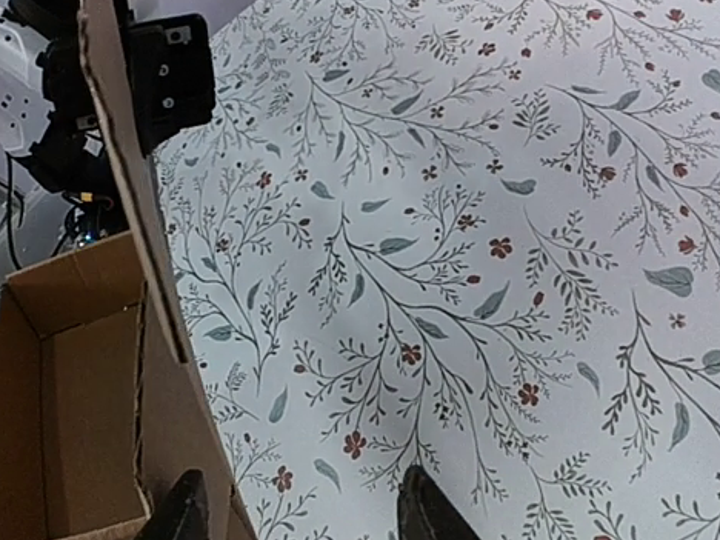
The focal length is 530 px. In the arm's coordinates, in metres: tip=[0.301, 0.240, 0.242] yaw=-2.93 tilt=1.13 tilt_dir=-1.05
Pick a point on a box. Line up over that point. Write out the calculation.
Box: pixel (100, 416)
Where the gripper would land: (523, 503)
Gap right in the picture ≈ -0.160 m
Gap up in the picture ≈ 0.048 m
Picture right, in the arm's axes = (cos(yaw), sin(yaw)) = (cos(-2.93), sin(-2.93)) = (-0.978, -0.210)
Picture up, in the arm's axes = (-sin(yaw), cos(yaw)) = (0.210, -0.978)
Move = gap right · picture right + gap up · picture up = -0.160 · (-0.978, -0.210) + 0.048 · (0.210, -0.978) = (0.167, -0.013) m
Target = tip + move = (0.301, 0.240) + (0.167, -0.013) = (0.468, 0.227) m
Length of the move = √(0.167² + (-0.013)²) = 0.168 m
Lined up before the move (within 0.02 m)? 0.168 ≥ 0.02, so no
